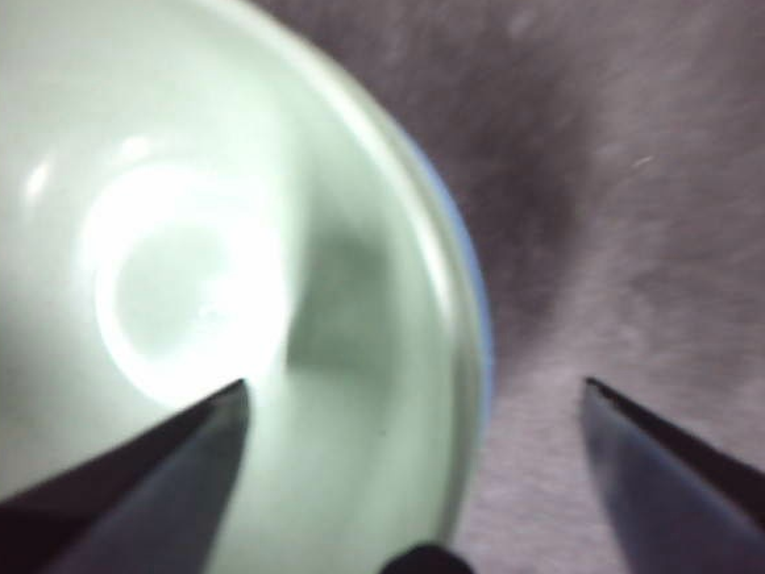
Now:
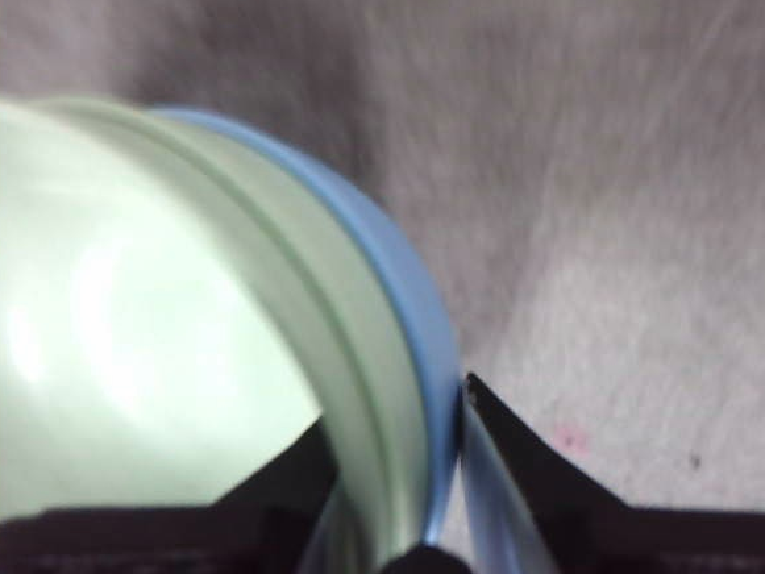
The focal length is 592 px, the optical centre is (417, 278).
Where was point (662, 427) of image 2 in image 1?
out of view
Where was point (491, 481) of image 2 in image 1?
on the gripper
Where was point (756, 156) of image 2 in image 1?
out of view
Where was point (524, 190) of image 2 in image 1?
out of view
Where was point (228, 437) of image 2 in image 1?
out of view
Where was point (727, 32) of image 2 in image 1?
out of view
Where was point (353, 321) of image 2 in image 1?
moved
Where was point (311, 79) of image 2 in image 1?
out of view
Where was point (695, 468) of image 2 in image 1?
out of view
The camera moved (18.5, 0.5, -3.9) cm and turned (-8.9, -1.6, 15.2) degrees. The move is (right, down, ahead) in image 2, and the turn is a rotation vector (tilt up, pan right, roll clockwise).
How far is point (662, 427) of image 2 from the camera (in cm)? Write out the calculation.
In image 1: out of view, so can't triangulate
Depth by eye: about 18.8 cm
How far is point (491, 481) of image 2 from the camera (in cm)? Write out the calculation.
In image 1: it moves with the camera, so can't triangulate
Depth by eye: about 10.1 cm
